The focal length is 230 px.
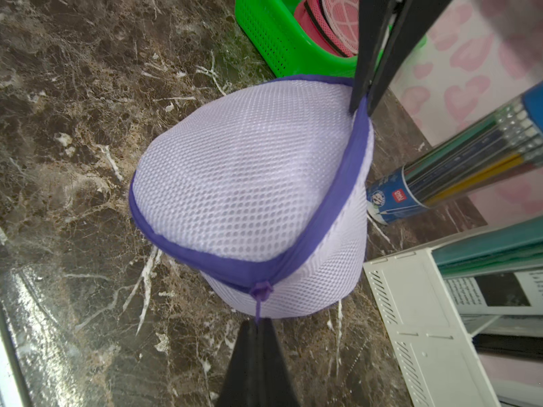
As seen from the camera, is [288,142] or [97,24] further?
[97,24]

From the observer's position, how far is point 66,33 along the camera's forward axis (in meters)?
0.257

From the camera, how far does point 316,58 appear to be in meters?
0.314

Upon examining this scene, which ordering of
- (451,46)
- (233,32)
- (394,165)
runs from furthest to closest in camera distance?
(451,46)
(394,165)
(233,32)

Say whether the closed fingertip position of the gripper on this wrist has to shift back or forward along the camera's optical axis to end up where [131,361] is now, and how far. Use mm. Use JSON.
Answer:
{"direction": "forward", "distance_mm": 87}

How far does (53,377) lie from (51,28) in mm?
349

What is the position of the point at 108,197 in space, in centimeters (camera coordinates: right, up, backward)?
(-16.6, 0.5, -21.7)

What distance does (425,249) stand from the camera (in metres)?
0.259

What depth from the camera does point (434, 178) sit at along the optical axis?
29.2 cm

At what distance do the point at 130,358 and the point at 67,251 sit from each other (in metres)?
0.104

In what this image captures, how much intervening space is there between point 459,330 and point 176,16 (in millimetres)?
524

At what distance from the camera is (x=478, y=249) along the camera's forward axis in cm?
23.3

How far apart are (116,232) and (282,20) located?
13.38 inches

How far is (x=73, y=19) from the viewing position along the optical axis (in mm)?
267

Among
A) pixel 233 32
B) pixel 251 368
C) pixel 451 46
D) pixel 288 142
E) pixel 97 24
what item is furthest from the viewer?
pixel 451 46

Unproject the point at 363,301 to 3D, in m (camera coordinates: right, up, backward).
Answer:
(0.118, -0.119, -0.308)

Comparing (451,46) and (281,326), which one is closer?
(281,326)

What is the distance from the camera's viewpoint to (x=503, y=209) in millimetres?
540

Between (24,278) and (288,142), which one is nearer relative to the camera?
(288,142)

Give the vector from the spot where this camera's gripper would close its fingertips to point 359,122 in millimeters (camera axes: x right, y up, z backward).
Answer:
(54, 91, -31)

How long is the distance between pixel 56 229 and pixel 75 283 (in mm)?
50

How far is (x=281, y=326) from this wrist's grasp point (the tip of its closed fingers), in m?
0.171

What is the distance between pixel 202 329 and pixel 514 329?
297 mm

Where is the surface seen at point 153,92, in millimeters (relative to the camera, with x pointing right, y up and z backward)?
(-153, 134, -282)

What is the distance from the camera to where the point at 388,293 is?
0.300m

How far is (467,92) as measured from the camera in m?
0.506

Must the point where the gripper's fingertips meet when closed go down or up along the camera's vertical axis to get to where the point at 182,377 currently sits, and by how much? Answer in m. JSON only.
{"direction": "down", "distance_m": 0.092}
